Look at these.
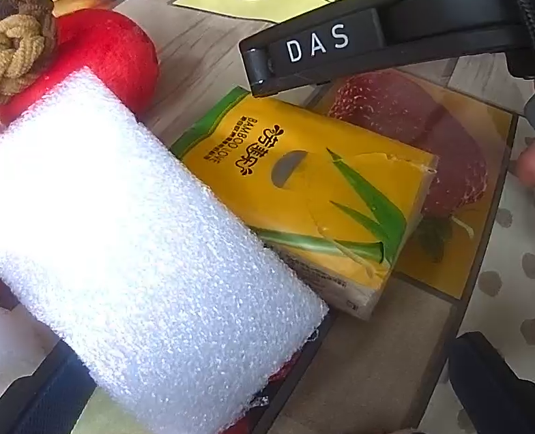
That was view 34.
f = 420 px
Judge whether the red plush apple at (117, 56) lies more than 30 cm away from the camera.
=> no
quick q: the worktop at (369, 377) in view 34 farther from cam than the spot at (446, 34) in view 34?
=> yes
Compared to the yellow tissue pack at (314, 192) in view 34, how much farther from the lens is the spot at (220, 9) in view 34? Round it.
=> 11 cm
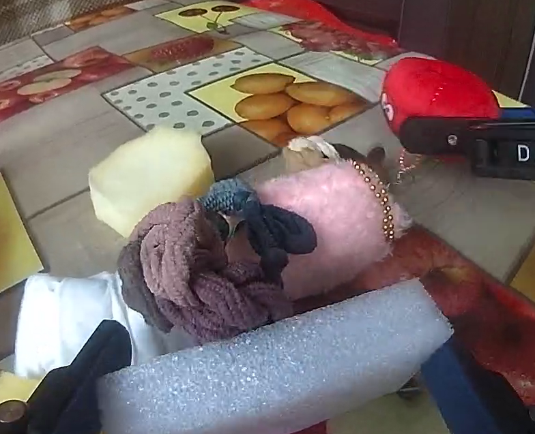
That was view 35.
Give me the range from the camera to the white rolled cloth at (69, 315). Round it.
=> 13 cm
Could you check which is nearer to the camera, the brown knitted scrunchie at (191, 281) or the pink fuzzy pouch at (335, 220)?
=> the brown knitted scrunchie
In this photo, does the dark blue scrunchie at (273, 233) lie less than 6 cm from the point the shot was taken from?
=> no
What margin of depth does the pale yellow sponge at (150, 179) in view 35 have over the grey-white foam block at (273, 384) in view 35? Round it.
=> 11 cm
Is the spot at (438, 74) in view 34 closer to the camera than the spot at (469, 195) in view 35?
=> yes
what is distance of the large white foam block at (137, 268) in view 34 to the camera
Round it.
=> 9 cm
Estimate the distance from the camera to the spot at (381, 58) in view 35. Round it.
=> 38 cm
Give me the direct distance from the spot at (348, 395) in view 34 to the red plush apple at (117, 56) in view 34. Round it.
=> 13 cm
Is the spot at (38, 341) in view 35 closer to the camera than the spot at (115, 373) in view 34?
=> no
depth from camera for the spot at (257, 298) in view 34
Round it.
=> 10 cm
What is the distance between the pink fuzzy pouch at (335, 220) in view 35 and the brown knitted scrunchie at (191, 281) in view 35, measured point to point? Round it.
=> 6 cm
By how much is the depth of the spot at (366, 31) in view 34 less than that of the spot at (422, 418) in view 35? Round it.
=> 4 cm
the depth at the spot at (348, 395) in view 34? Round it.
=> 11 cm
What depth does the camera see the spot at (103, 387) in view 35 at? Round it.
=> 9 cm
